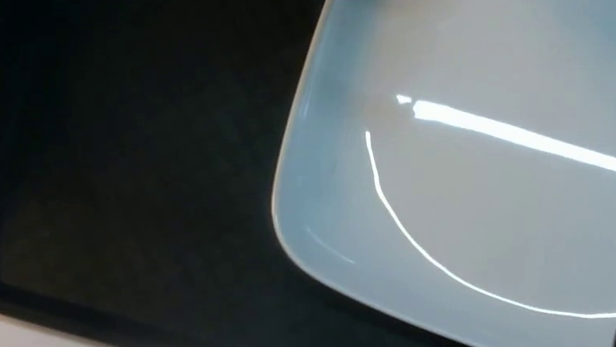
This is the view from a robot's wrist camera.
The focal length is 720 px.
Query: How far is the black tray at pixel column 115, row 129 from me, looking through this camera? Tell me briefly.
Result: The depth of the black tray at pixel column 115, row 129 is 13.5 inches.
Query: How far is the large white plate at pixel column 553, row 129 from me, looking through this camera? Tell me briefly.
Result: The depth of the large white plate at pixel column 553, row 129 is 12.6 inches.
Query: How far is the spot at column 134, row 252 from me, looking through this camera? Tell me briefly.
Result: The depth of the spot at column 134, row 252 is 13.1 inches.
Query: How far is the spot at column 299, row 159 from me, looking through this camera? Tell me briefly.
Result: The depth of the spot at column 299, row 159 is 12.9 inches.
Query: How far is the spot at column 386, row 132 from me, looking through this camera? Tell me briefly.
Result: The depth of the spot at column 386, row 132 is 13.0 inches.
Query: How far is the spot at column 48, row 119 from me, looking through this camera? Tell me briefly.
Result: The depth of the spot at column 48, row 119 is 13.7 inches.
